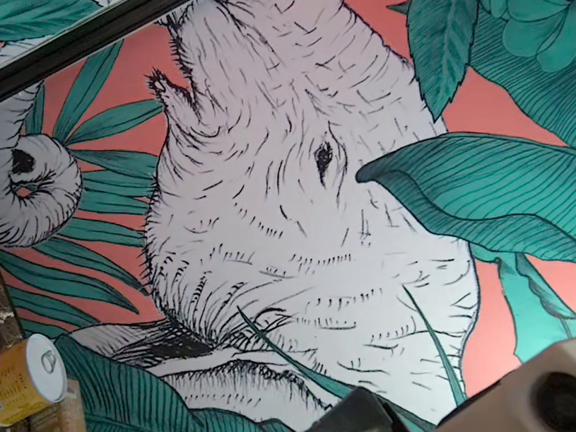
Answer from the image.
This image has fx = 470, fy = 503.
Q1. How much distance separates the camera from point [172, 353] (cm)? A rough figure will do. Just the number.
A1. 68

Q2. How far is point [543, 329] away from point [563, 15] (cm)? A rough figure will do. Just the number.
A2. 42

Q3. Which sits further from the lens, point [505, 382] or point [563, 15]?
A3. point [563, 15]

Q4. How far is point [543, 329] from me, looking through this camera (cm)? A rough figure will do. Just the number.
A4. 70

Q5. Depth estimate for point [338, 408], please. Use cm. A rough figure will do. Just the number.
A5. 19

